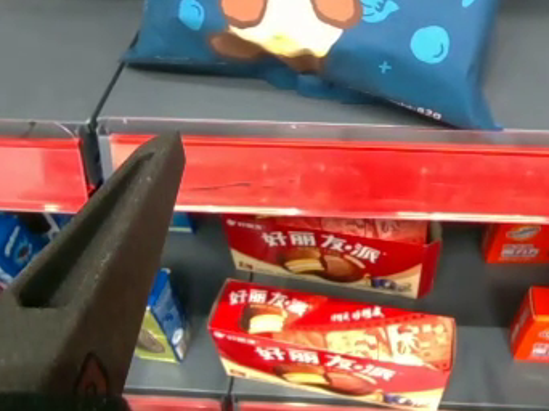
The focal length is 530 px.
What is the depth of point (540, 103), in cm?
26.5
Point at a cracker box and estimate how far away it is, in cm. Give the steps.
Location: (361, 352)
Edge pixels: (209, 325), (449, 367)
Size in the image = √((449 - 209)² + (367 - 325)²) = 244 px
Actual size ≈ 22.5 cm
Distance = focal length · actual size / size in the image = 530 · 22.5 / 244 = 48.9 cm
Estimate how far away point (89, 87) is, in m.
0.275
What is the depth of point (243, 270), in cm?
64.6
